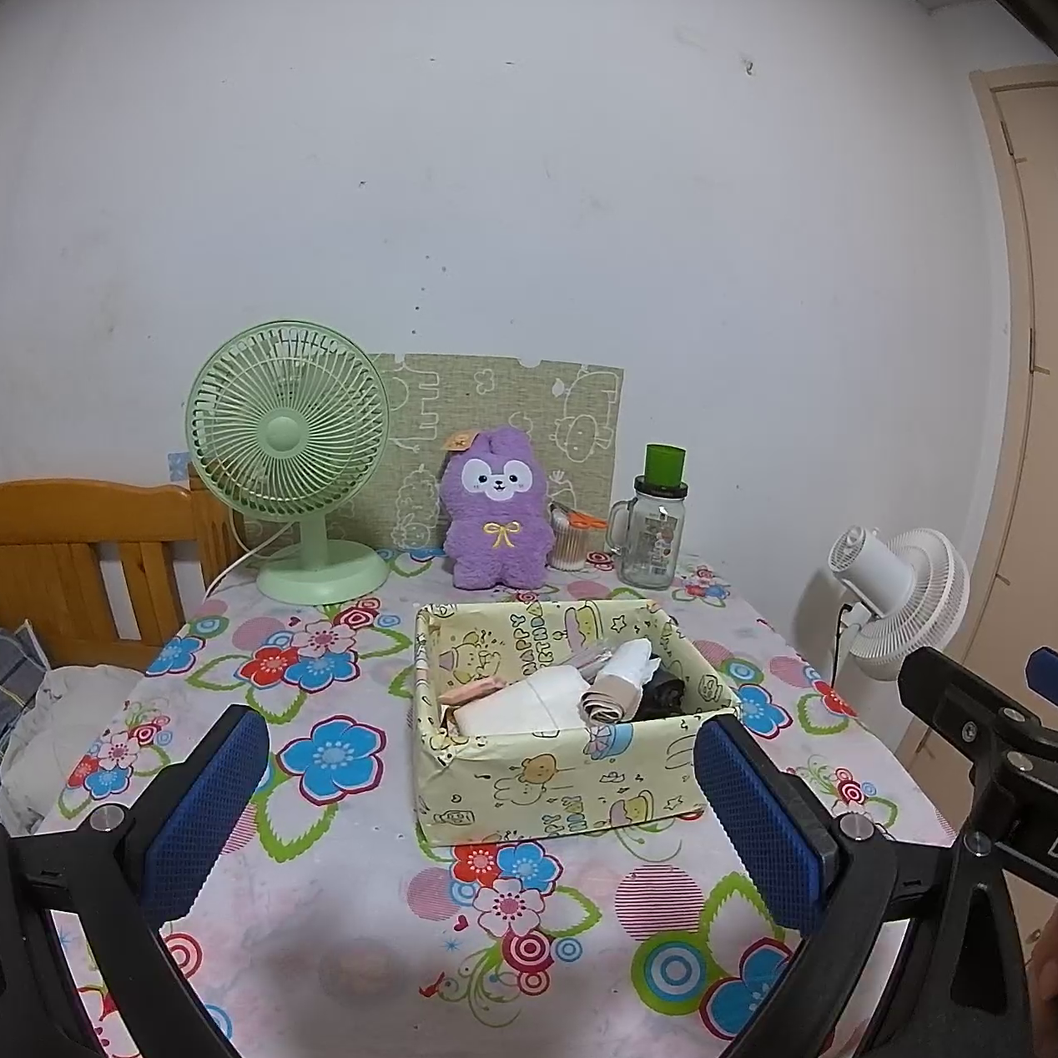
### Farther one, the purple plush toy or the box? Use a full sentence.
From the camera's viewpoint, the farther of the purple plush toy and the box is the purple plush toy.

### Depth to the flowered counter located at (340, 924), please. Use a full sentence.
Looking through the camera, the flowered counter is about 0.230 meters away.

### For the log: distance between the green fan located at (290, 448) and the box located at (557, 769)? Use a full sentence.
The vector from the green fan to the box has a length of 0.380 meters.

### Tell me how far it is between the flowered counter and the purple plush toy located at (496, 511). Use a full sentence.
From the flowered counter to the purple plush toy it is 0.492 meters.

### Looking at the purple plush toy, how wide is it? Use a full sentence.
The width of the purple plush toy is 0.133 meters.

